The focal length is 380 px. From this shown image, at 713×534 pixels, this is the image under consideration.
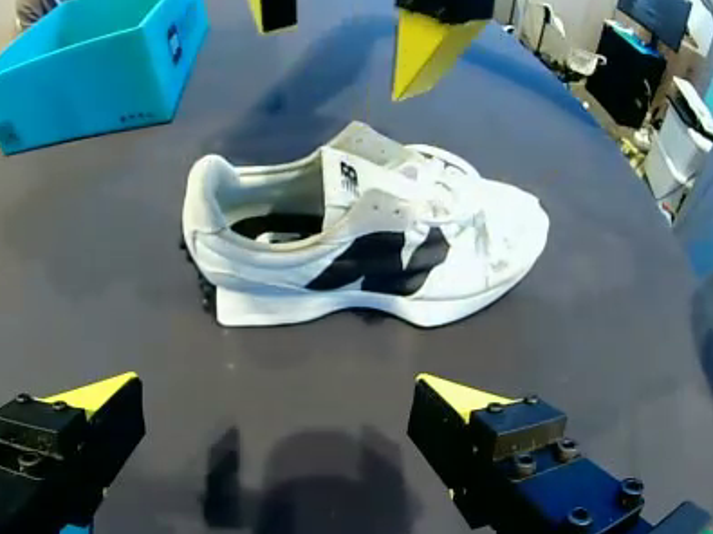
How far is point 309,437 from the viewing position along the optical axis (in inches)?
9.38

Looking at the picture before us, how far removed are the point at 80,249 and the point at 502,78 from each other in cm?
63.9

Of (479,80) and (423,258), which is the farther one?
(479,80)

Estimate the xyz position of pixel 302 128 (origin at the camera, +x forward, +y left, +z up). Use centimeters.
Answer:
(42.0, 6.0, 16.0)

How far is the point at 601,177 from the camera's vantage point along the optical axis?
0.419 m

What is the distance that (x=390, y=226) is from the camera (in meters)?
0.231

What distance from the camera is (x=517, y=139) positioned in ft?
1.450

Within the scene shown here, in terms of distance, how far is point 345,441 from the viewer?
0.239m

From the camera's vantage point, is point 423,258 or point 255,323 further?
point 255,323

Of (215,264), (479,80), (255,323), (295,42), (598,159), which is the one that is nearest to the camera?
(215,264)

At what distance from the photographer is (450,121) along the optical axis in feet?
1.478

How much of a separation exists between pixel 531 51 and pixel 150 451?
228.3 cm

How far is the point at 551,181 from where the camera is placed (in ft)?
1.321

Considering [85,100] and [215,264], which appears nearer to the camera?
[215,264]

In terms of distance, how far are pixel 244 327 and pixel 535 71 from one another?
0.645 m

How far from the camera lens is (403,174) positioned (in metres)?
0.241

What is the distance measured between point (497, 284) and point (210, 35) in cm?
67.3

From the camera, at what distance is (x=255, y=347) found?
27.1 centimetres

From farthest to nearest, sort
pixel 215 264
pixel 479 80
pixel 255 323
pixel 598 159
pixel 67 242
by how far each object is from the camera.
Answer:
1. pixel 479 80
2. pixel 598 159
3. pixel 67 242
4. pixel 255 323
5. pixel 215 264

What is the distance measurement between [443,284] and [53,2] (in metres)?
1.903

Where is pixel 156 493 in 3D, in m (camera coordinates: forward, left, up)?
(0.200, 0.125, -0.159)

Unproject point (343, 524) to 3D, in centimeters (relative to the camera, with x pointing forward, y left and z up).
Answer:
(20.7, -0.1, -16.6)

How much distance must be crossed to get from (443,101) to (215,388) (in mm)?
442
